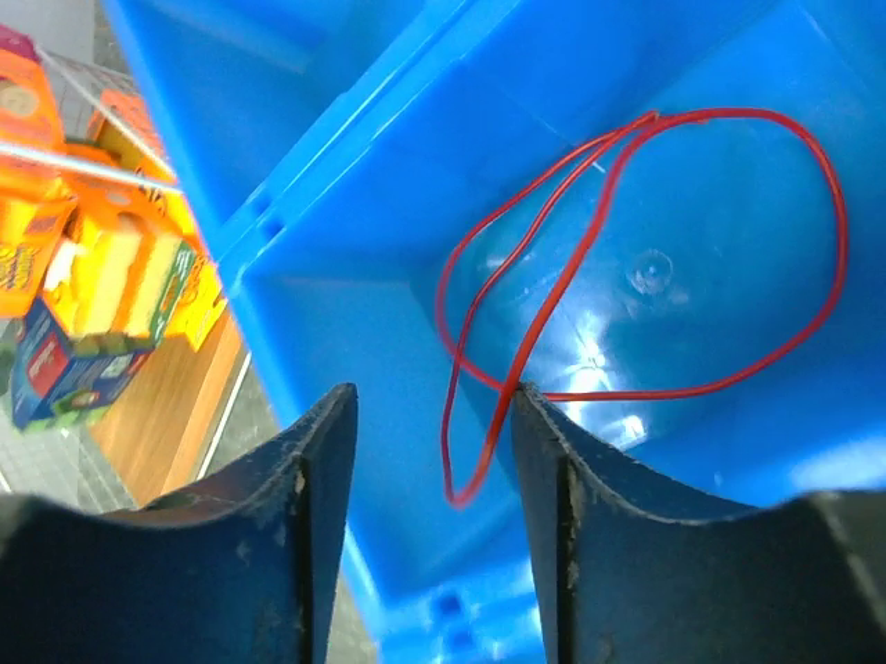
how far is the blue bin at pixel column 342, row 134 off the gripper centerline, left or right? It's 2.9 cm to the left.
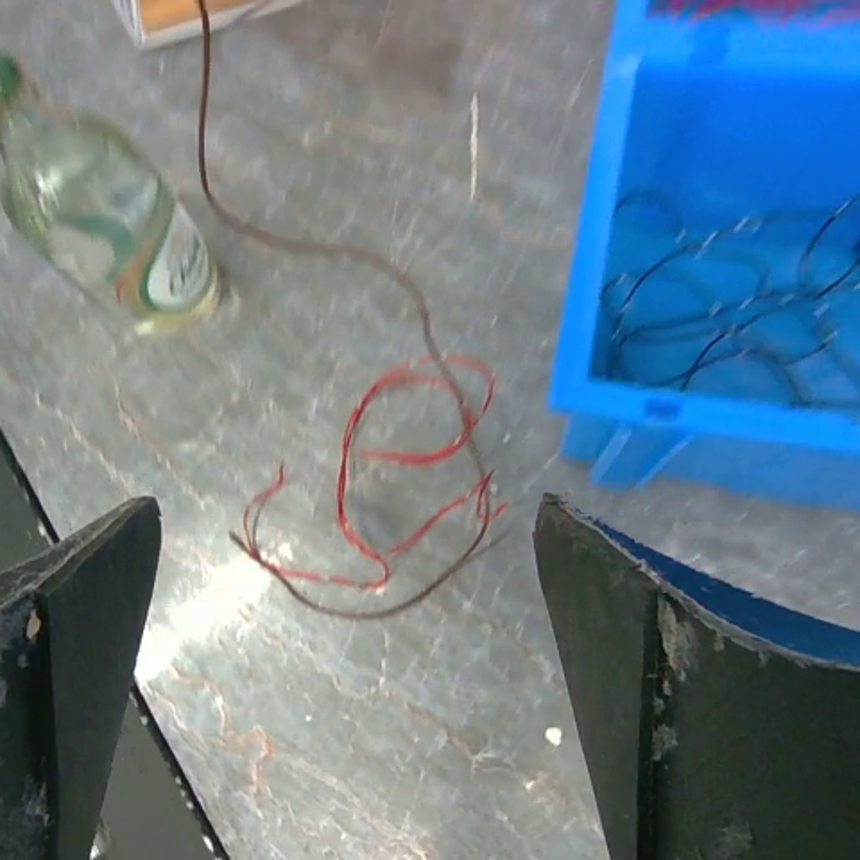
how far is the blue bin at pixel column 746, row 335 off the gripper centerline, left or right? It's 19.0 cm to the right.
